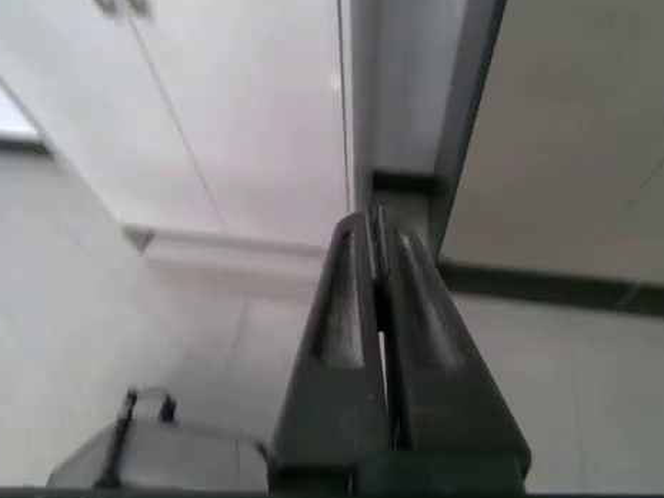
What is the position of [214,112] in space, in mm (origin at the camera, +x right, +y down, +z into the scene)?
(-204, -240, 825)

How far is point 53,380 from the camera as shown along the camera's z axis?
1053mm

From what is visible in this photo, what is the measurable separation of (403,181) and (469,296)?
0.350m

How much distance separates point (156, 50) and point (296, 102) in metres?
0.222

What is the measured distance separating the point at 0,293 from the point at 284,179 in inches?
29.22

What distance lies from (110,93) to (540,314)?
99.9cm

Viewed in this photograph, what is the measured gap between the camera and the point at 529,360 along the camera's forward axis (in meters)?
1.043

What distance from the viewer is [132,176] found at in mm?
1063

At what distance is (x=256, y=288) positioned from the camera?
3.657 feet

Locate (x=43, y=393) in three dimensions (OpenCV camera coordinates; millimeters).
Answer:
(-637, 319, 1044)

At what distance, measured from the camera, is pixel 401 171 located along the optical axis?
1250 millimetres

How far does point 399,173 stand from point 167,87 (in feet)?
2.134

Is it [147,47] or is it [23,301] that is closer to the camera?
[147,47]

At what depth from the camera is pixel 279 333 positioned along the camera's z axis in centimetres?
107.7

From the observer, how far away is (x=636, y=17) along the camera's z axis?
553 millimetres

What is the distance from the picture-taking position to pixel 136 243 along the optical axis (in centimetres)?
115.6

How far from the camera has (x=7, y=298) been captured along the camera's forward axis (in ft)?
3.658

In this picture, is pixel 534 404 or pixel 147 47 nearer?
pixel 147 47

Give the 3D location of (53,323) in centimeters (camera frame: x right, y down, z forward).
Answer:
(-64.4, 17.2, 109.5)

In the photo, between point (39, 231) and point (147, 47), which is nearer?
point (147, 47)

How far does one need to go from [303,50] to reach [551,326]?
0.820 m
